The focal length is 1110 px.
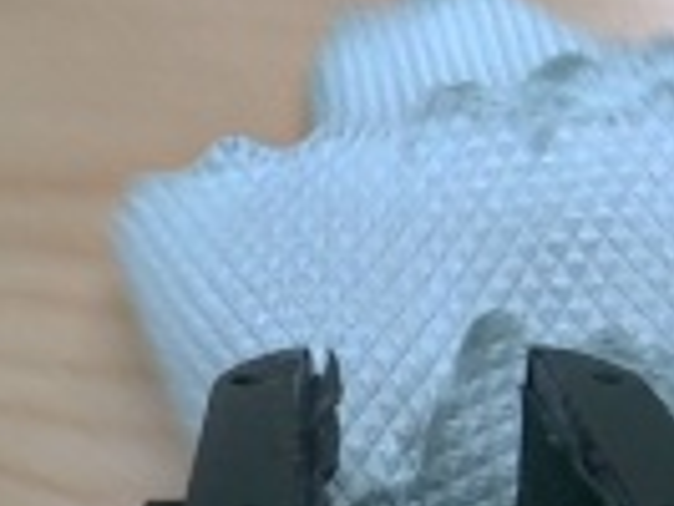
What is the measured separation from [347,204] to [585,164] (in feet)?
0.095

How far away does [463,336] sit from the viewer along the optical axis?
11.4 centimetres

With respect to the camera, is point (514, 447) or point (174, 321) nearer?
point (514, 447)

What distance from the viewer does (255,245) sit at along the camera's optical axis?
132 millimetres

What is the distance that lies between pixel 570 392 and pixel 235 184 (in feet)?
0.218

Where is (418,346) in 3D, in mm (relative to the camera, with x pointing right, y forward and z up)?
(8, 113, -10)

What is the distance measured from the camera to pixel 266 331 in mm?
121

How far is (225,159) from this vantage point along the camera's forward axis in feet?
0.518

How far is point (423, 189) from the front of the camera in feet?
0.444

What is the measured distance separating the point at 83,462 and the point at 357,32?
0.269ft

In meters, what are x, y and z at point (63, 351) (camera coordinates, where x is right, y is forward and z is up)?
(-0.039, 0.155, -0.014)

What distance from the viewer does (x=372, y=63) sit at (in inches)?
6.79

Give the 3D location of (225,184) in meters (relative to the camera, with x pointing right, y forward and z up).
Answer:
(-0.014, 0.146, 0.009)

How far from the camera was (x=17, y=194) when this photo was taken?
0.177 m

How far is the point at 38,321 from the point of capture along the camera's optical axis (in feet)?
0.523

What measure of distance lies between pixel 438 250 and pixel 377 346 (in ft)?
0.051

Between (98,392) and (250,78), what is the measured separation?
0.210 feet

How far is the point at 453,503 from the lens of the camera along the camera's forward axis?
10.0cm

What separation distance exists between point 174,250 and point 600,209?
51 millimetres
